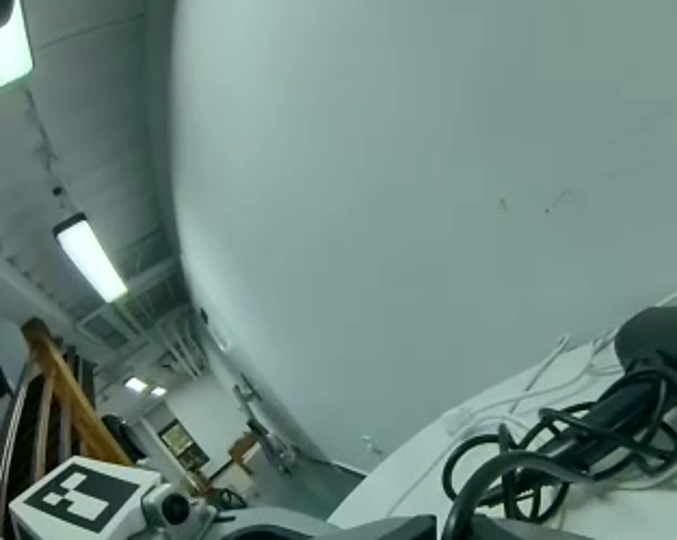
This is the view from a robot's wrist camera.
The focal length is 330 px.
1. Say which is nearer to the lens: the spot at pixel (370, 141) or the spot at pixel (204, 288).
the spot at pixel (370, 141)
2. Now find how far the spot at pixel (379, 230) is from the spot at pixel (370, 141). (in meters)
approx. 0.17 m
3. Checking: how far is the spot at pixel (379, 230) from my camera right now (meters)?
approx. 0.67 m
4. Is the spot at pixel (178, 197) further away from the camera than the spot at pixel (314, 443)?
no
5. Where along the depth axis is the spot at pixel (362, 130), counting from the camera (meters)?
approx. 0.59 m
